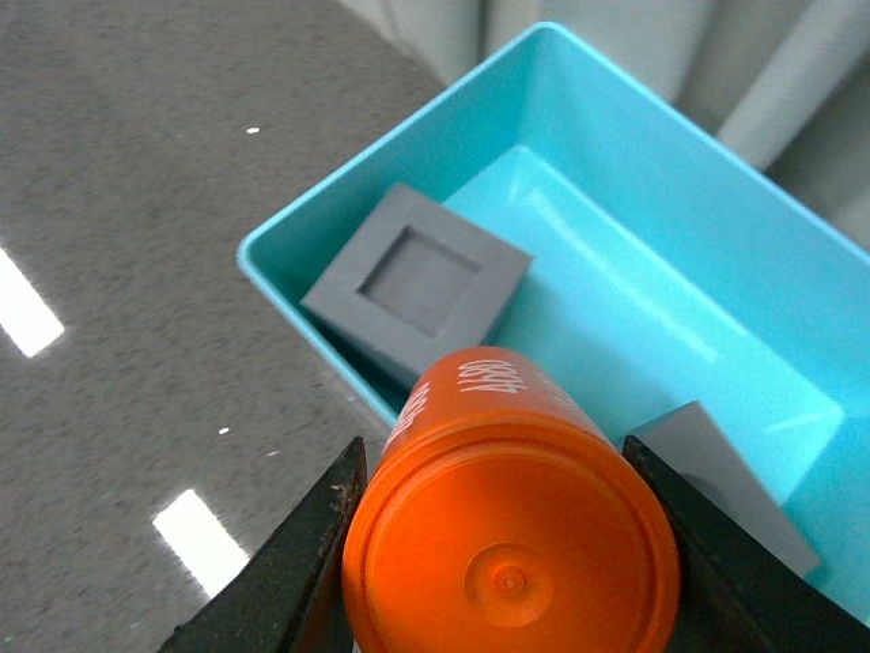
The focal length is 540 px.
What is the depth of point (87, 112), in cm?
41.5
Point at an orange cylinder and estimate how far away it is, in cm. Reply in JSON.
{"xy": [506, 533], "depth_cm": 7.2}
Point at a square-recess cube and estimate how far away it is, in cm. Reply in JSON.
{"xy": [418, 289], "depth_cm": 29.4}
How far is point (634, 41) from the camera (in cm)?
30.2
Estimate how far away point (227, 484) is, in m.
0.324
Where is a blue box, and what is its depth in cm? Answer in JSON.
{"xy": [684, 285], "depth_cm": 37.6}
